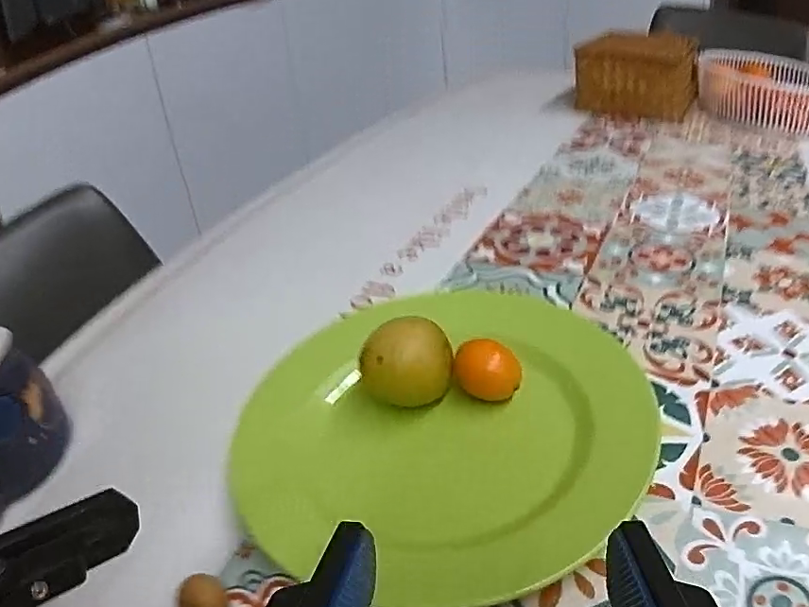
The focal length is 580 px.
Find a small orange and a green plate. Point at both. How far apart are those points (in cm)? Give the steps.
Small orange: pixel (488, 369), depth ≈ 30.2 cm
Green plate: pixel (483, 504), depth ≈ 26.8 cm
Gap in the image plane ≈ 6.3 cm
Depth gap = 30.2 - 26.8 = 3.4 cm
Straight-line distance = √(gap in the image plane² + depth gap²) = √(6.3² + 3.4²) = 7.2 cm
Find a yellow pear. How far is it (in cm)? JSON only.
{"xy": [407, 359], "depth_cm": 28.9}
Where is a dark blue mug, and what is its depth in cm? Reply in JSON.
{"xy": [42, 441], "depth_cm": 28.7}
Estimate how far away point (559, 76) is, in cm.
97.4
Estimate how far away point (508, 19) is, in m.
1.655
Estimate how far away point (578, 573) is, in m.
0.242
